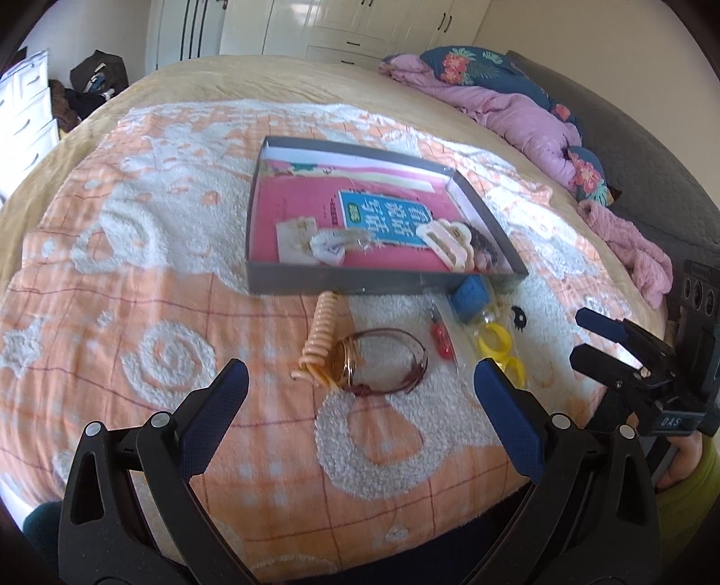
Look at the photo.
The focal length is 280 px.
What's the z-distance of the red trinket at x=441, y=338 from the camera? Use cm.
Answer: I'd say 22.7 cm.
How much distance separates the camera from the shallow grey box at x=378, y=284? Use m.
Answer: 0.233 m, roughly.
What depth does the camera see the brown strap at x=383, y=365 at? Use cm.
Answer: Around 20.6 cm.
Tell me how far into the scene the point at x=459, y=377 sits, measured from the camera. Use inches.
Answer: About 8.4 in from the camera.
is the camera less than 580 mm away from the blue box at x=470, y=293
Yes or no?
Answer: Yes.
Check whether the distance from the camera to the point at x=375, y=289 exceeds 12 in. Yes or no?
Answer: No.
